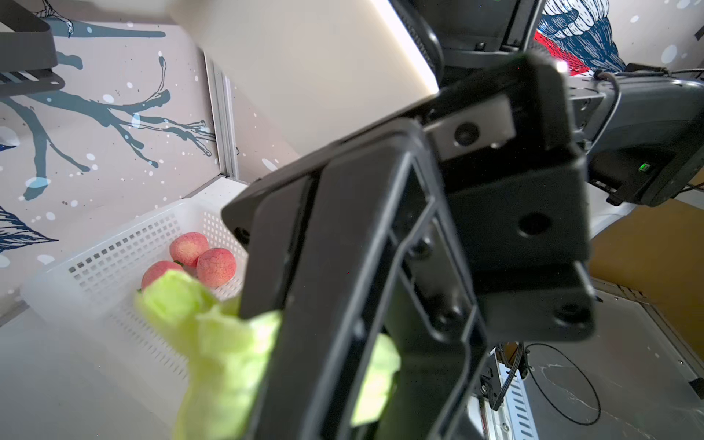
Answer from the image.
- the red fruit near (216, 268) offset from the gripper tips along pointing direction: 30.0 cm
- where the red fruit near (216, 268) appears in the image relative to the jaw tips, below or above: above
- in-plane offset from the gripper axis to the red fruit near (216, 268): 24.4 cm to the left, 19.7 cm down
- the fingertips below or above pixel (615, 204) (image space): below
